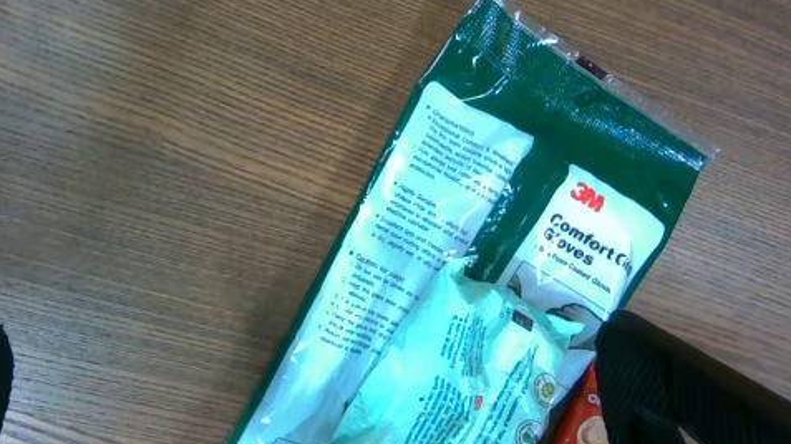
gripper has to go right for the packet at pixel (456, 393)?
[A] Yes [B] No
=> A
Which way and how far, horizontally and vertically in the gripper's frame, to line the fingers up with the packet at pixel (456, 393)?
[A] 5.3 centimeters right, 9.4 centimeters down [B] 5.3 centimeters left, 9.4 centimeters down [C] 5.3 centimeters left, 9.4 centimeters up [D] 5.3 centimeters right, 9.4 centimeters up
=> A
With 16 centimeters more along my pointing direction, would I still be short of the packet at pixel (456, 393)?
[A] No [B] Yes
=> A
